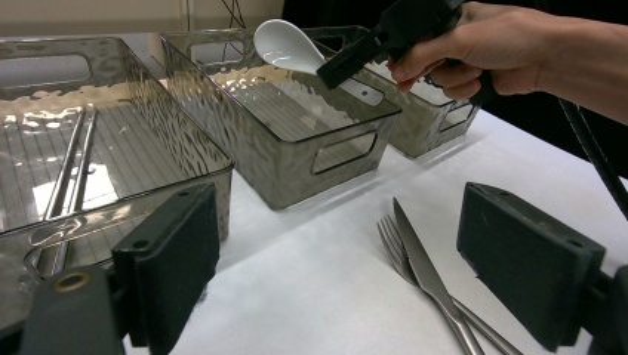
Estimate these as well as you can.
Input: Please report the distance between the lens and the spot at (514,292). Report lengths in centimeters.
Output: 7.6
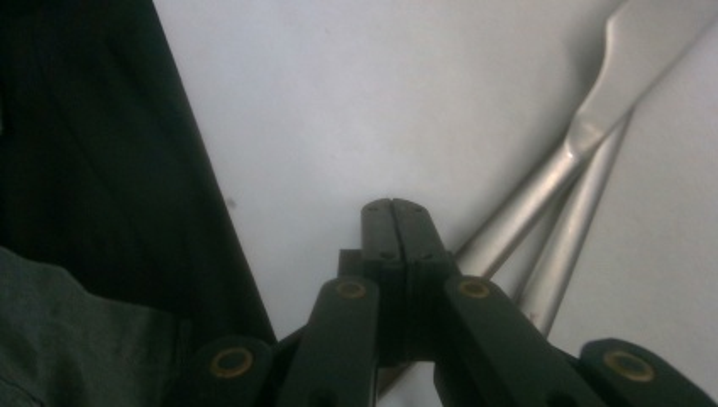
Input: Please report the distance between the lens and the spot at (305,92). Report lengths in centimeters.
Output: 11.9
